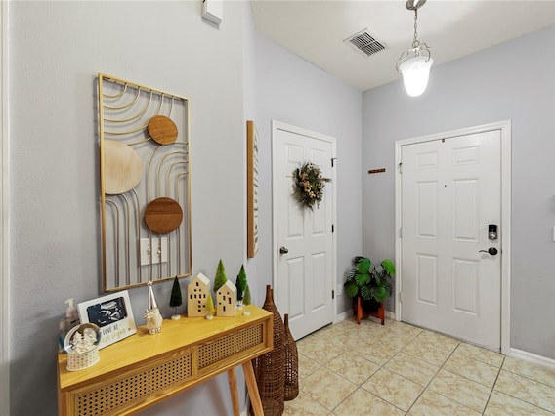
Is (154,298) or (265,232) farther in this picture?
(265,232)

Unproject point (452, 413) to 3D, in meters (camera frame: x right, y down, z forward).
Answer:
(1.10, 1.29, 1.65)

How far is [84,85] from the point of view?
43.2 inches

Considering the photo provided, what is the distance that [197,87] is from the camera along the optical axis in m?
1.40

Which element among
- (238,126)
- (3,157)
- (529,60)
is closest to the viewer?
(3,157)

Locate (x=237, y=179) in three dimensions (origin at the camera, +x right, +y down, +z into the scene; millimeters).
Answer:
(-221, -164, 1553)

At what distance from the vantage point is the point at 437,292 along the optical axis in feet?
8.87

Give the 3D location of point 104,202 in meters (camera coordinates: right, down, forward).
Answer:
(-0.69, -0.02, 1.12)

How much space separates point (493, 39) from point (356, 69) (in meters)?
1.17

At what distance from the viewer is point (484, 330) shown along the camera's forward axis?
2.41 m

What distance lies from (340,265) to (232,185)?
194 centimetres

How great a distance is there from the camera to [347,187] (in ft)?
10.2

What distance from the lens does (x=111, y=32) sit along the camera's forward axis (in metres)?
1.16

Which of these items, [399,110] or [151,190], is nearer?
[151,190]

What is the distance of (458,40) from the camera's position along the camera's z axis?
2278 mm

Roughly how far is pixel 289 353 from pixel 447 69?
2952 mm

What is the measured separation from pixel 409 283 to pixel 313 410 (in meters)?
1.75

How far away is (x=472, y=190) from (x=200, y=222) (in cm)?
246

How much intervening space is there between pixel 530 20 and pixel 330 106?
168 cm

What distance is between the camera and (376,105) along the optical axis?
314 cm

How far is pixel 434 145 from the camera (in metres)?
2.68

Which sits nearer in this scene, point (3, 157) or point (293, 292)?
point (3, 157)

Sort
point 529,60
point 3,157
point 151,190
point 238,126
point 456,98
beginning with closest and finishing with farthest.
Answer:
point 3,157 < point 151,190 < point 238,126 < point 529,60 < point 456,98
